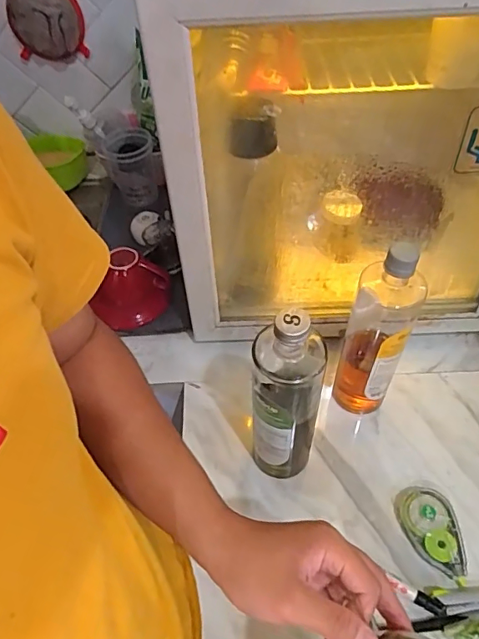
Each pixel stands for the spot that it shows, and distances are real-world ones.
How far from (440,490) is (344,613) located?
0.326 metres

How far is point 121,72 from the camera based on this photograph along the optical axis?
94.4 centimetres

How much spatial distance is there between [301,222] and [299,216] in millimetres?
11

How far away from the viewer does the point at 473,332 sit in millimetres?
741

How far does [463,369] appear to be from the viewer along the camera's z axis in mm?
710

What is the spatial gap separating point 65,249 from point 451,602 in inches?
20.33

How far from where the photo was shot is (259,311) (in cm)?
68.8

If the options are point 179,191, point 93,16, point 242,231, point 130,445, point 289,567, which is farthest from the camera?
point 93,16

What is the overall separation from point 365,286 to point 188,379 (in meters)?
0.300

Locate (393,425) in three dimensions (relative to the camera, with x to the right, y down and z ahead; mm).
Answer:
(207, 142, 660)

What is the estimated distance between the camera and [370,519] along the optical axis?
1.922ft

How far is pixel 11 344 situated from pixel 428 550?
51.7 cm

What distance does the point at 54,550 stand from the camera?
23.0 centimetres

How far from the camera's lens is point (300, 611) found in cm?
32.4

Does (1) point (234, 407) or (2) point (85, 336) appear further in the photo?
(1) point (234, 407)

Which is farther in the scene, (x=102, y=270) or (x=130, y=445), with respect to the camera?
(x=130, y=445)

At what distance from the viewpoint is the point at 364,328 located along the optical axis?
0.633 metres

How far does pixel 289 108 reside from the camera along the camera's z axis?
0.758m

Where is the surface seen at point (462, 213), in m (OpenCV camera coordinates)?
(0.265, -0.126, 0.583)

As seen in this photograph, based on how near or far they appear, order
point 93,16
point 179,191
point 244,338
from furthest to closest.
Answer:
point 93,16 > point 244,338 > point 179,191

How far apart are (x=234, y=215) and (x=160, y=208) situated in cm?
37.6

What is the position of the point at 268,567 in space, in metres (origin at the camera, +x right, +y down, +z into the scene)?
(0.020, 0.171, 0.338)

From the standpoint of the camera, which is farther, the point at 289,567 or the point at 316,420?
the point at 316,420
